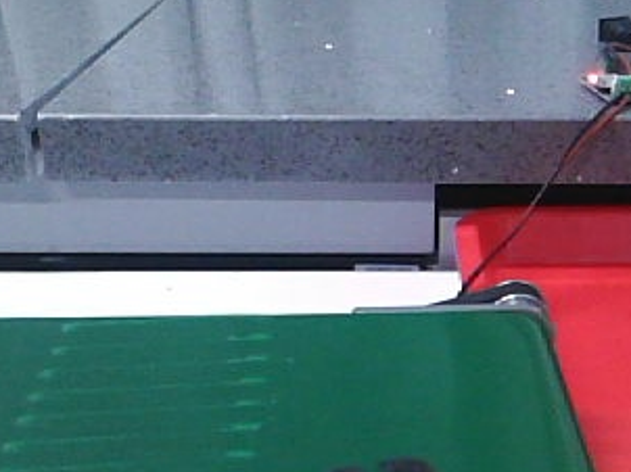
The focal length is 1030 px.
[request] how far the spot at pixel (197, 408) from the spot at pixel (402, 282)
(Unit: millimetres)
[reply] 257 millimetres.
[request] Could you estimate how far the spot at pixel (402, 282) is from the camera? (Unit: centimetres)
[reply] 59 centimetres.
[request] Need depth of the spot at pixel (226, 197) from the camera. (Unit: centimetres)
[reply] 59 centimetres.
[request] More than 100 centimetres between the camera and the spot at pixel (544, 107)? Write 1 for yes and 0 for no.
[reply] 0
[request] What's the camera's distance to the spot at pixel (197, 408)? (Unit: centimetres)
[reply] 35 centimetres.
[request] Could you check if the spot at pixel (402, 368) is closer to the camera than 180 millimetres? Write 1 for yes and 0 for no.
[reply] 0
